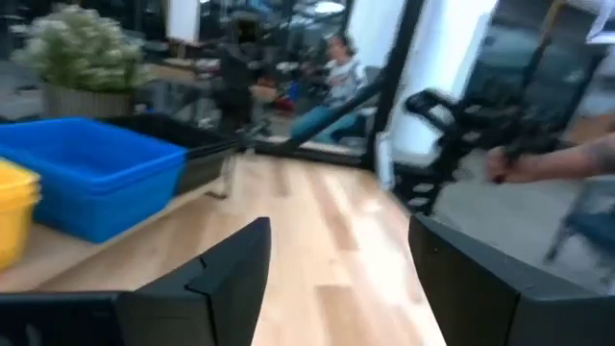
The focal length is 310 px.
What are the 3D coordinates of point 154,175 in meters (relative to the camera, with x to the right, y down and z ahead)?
(-0.152, -0.001, 0.301)

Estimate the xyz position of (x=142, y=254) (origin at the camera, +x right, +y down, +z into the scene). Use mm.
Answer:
(-189, 88, 348)

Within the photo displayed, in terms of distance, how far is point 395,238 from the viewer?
516mm

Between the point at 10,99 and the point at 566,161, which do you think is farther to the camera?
the point at 10,99

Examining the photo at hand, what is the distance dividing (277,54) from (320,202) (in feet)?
0.935

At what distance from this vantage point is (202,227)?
425 millimetres

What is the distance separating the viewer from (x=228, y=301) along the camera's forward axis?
0.221 ft

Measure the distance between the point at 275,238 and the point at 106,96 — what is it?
368 mm

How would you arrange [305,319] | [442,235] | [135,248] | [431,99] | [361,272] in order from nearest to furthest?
[442,235] < [305,319] < [135,248] < [361,272] < [431,99]

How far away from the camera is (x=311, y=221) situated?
51.0 centimetres

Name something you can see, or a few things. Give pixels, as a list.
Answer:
- seated person (336, 62)

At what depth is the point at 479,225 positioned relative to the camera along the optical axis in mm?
3051

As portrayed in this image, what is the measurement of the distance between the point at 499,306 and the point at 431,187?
0.901m

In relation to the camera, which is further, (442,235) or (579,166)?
(579,166)

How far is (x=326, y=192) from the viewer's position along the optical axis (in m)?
0.637

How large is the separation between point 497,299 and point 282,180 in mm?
591

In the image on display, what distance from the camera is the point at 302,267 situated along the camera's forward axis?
1.288ft

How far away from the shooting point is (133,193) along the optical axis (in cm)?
28.5
